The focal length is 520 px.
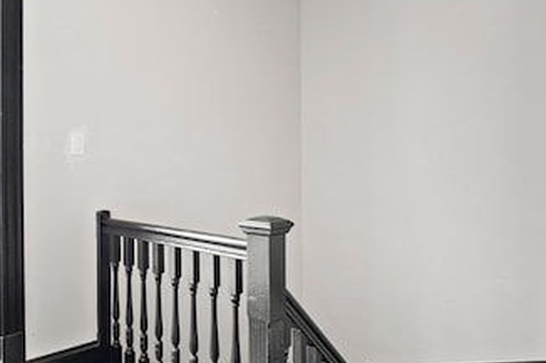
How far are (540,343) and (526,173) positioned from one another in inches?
38.1

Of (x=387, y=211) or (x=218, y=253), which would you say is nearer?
(x=218, y=253)

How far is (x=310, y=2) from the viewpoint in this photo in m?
4.08

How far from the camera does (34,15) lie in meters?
2.22

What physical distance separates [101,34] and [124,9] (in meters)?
0.23

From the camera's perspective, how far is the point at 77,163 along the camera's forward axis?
2.42m

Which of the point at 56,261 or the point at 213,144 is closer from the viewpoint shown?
the point at 56,261

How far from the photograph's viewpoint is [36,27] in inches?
87.6

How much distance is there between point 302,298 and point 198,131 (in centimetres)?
165

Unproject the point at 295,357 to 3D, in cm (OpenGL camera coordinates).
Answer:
(8, -70, -213)

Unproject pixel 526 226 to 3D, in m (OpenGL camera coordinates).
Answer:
(1.41, -0.26, -3.32)

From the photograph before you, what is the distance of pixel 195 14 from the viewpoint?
3177 millimetres

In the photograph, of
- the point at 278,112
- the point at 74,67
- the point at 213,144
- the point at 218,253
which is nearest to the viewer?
the point at 218,253

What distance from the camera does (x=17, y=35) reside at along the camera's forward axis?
212 centimetres

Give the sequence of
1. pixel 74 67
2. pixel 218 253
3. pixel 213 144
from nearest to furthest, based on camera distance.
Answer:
pixel 218 253, pixel 74 67, pixel 213 144

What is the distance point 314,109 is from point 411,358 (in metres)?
1.86

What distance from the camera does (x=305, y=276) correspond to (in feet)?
13.5

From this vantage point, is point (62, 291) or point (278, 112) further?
point (278, 112)

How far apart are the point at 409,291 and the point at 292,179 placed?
112 cm

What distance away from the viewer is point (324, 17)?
4024 mm

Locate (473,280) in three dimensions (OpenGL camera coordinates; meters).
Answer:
(1.19, -0.61, -3.48)

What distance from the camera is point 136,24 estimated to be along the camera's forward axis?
2757 millimetres

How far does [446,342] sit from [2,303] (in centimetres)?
270
